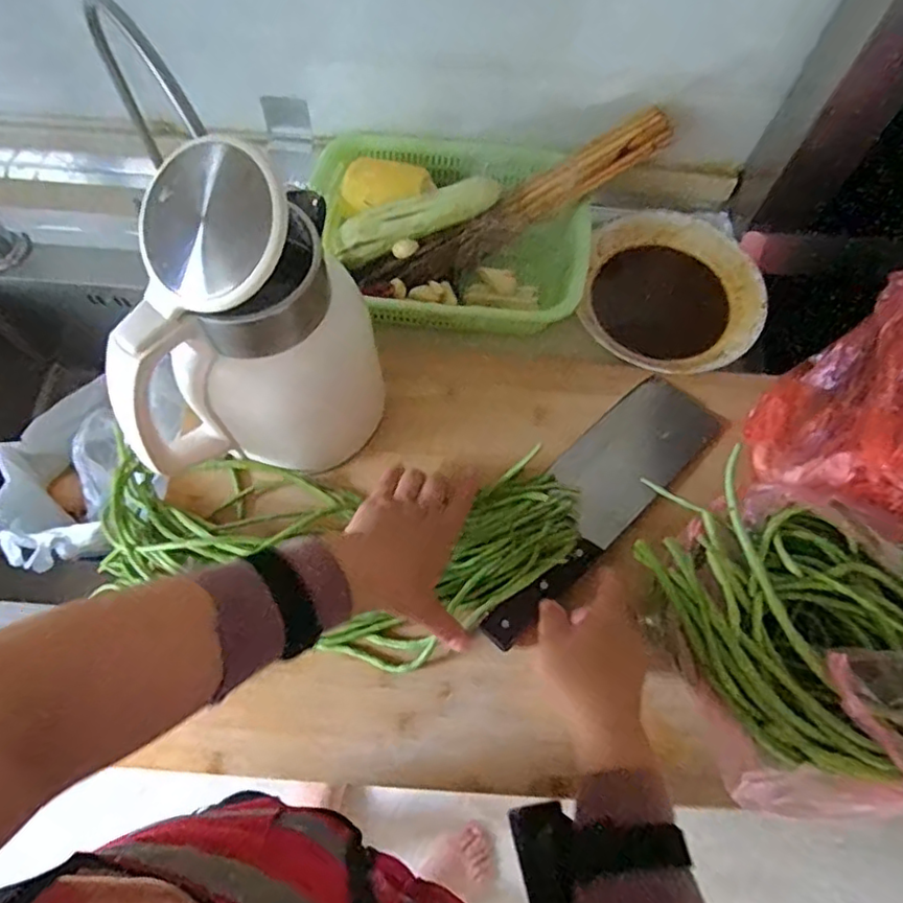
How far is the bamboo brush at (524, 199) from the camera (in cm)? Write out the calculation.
Edges: (366, 294), (673, 124)
Actual size across the line of sight: about 35.0 cm
Size in the image = sqrt((673 - 366)^2 + (294 - 124)^2) = 351 px
Focal length: about 650 px
Distance from the camera = focal length * actual size / size in the image = 650 * 35.0 / 351 = 64.8 cm
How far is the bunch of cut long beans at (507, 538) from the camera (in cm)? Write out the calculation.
Edges: (438, 594), (571, 490)
Actual size across the line of sight: about 14.2 cm
Size in the image = sqrt((571 - 438)^2 + (594 - 490)^2) = 169 px
Distance from the camera = focal length * actual size / size in the image = 650 * 14.2 / 169 = 54.6 cm
